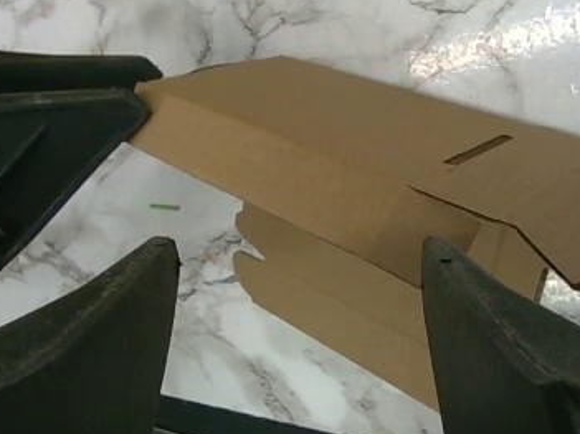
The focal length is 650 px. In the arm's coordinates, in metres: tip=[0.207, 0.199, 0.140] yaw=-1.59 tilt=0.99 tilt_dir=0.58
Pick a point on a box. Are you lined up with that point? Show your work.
Box: at (349, 169)
Going straight down, the gripper lands at: (386, 229)
Gap right in the picture ≈ -0.014 m
Gap up in the picture ≈ 0.015 m
Picture right, in the arm's axes = (cos(yaw), sin(yaw)) = (cos(-1.59), sin(-1.59)) = (-0.019, -1.000)
Picture up, in the arm's axes = (-sin(yaw), cos(yaw)) = (1.000, -0.019)
Move = gap right × picture right + gap up × picture up = -0.014 × (-0.019, -1.000) + 0.015 × (1.000, -0.019) = (0.015, 0.014) m
Target = tip + move = (0.207, 0.199) + (0.015, 0.014) = (0.222, 0.213) m
Distance to move = √(0.015² + 0.014²) = 0.021 m
Lined up (within 0.02 m)? 0.021 ≥ 0.02, so no
